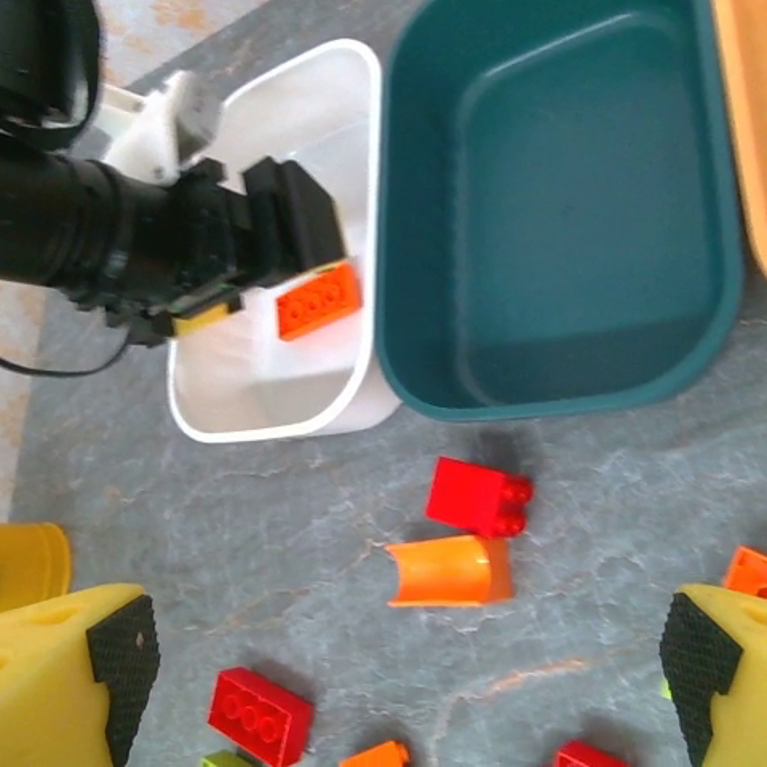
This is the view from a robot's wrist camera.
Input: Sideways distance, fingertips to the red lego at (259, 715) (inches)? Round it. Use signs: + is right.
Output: -3
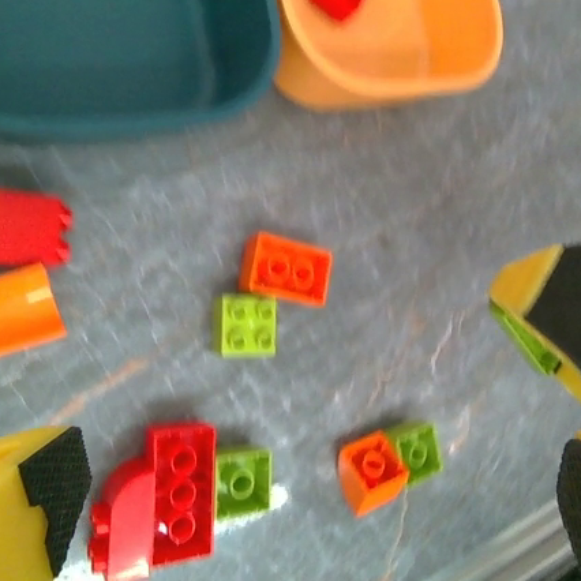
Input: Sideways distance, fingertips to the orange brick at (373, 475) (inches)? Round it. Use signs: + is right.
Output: +1
